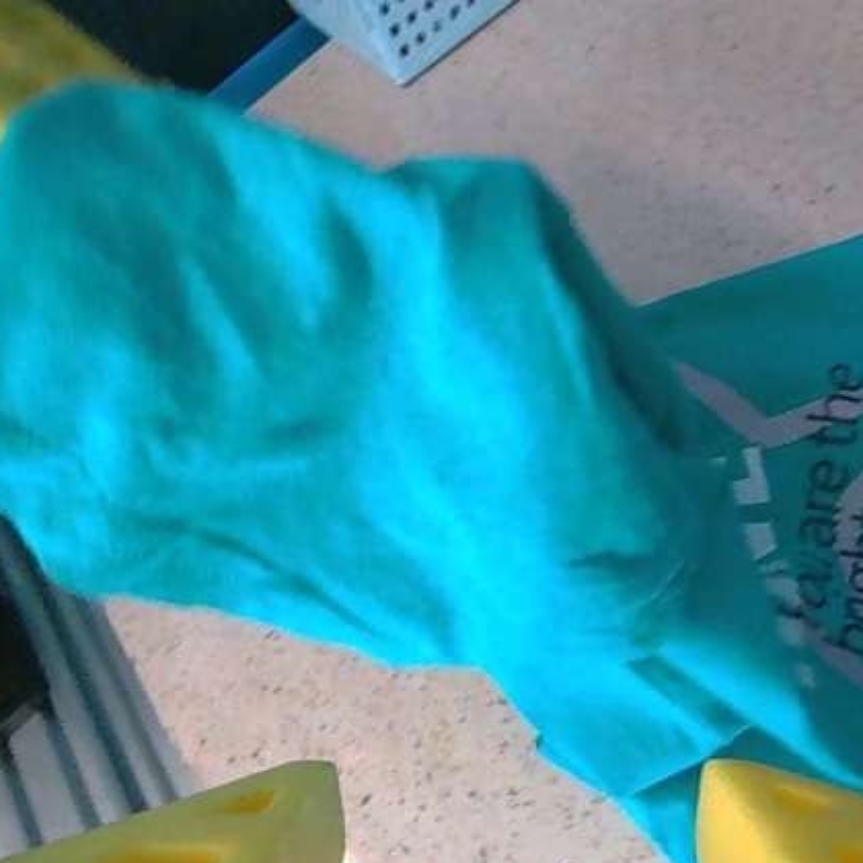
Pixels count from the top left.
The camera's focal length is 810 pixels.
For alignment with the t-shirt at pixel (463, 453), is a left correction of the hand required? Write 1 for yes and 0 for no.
1

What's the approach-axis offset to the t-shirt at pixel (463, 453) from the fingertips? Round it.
About 8 cm

